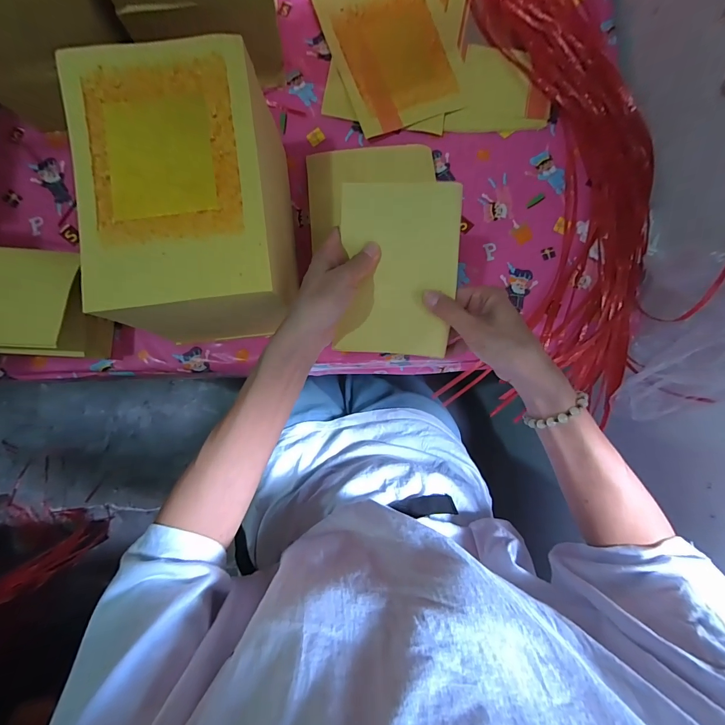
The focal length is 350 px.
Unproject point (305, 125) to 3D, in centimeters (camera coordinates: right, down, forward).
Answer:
(-7.4, -30.8, 45.5)

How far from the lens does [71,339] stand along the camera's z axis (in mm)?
367

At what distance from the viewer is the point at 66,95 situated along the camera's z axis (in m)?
0.300

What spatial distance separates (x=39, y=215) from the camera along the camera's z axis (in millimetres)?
444

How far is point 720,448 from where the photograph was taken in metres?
0.363

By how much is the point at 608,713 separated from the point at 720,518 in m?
0.325

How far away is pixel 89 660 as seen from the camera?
9.35 inches

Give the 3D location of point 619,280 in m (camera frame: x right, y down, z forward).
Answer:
(0.302, -0.096, 0.413)

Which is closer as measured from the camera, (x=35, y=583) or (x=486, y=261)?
(x=486, y=261)

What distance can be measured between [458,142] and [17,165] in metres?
0.561

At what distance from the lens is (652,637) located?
0.759ft

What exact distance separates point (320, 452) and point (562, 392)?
14.47 inches

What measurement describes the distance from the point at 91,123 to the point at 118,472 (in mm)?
1152

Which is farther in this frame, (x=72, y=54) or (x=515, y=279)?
(x=515, y=279)

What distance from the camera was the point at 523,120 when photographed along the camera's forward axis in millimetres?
456

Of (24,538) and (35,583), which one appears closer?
(35,583)

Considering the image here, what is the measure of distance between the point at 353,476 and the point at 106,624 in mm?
282

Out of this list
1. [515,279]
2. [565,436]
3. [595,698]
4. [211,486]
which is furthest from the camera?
[515,279]

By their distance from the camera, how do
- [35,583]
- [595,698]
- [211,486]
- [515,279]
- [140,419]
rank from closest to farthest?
1. [595,698]
2. [211,486]
3. [515,279]
4. [35,583]
5. [140,419]

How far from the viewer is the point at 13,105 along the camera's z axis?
42.0cm

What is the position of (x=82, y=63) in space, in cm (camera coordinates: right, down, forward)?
(-24.0, -25.7, 30.0)

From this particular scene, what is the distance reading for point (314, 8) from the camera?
0.469 metres

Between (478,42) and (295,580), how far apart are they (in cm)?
65.2
